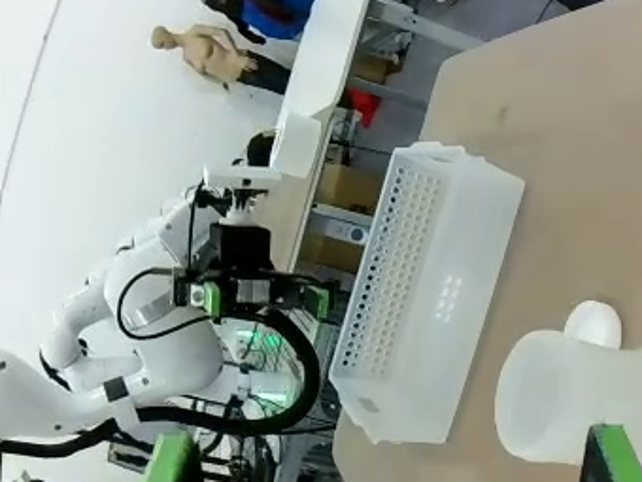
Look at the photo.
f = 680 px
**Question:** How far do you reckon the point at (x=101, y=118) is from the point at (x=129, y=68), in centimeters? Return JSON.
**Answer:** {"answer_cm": 34.6}

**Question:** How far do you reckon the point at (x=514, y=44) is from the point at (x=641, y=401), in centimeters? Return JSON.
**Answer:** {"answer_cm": 58.8}

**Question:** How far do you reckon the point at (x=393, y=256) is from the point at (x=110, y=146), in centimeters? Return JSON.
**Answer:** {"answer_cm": 355.0}

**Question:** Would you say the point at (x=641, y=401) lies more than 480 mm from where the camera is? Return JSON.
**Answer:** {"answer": false}

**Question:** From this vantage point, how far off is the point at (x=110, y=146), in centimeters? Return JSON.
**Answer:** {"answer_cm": 402.2}

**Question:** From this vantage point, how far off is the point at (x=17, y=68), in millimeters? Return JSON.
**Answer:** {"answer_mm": 3859}

